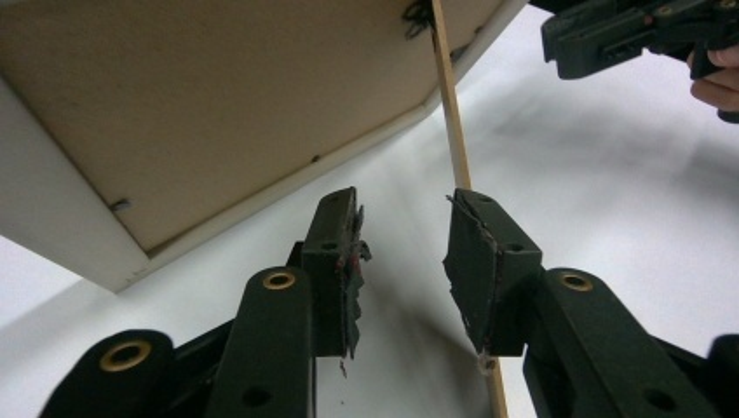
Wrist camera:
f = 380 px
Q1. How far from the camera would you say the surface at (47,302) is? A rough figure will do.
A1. About 19 cm

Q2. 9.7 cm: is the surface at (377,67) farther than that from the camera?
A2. Yes

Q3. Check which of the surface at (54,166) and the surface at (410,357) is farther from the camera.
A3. The surface at (410,357)

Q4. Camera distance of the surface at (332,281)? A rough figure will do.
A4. About 8 cm

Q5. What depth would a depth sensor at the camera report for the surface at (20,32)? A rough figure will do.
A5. About 7 cm

